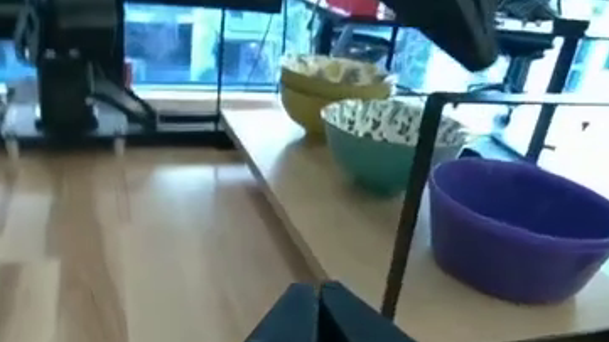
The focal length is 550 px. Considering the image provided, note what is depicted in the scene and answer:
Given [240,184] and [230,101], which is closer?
[240,184]

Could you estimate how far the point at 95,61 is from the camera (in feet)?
1.859

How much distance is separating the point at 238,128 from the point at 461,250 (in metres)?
0.287

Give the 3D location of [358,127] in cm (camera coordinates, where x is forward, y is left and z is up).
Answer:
(48.8, -4.6, 3.7)

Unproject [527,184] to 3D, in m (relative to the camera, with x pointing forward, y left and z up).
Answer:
(0.399, -0.155, -0.010)

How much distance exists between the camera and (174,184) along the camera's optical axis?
52.1 cm

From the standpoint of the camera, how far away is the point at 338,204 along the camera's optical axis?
423 millimetres

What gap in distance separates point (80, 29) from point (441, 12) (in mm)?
378

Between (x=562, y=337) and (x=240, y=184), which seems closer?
(x=562, y=337)

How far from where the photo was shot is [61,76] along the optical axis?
0.555m

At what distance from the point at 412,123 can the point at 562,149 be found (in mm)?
3272

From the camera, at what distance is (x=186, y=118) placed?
2.118ft

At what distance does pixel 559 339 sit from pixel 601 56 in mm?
4062

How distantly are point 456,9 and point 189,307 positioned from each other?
0.238 metres

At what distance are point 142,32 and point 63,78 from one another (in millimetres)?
2966

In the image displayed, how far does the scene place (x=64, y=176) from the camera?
51.2 cm

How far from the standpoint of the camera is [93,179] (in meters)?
0.512

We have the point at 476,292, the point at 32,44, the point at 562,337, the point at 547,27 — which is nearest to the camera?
the point at 562,337

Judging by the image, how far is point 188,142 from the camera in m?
0.613

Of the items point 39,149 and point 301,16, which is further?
point 301,16

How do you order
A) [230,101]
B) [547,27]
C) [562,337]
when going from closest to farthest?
[562,337] < [230,101] < [547,27]

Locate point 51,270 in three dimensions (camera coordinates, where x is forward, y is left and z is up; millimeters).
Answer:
(375, 179, -70)

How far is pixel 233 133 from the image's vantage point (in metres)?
0.548
